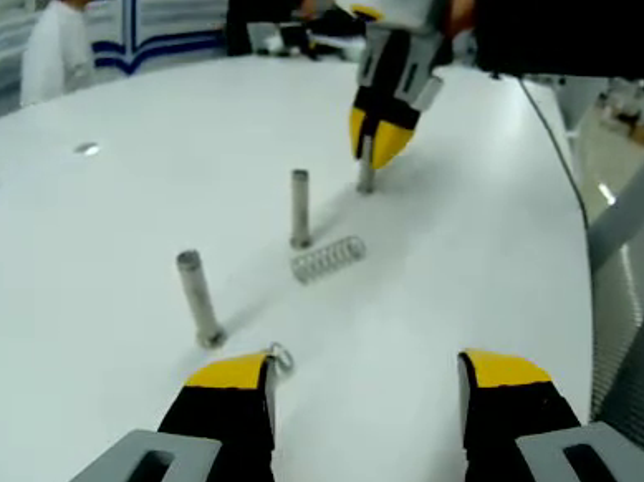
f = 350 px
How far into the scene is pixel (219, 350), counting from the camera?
about 18.1 centimeters
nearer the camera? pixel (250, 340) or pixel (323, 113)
pixel (250, 340)
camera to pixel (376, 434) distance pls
about 14.4 centimeters
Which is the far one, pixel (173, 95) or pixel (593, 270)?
pixel (173, 95)
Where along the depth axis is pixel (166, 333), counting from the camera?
about 18.5 centimeters
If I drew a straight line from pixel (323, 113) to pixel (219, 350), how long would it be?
about 46.4 centimeters
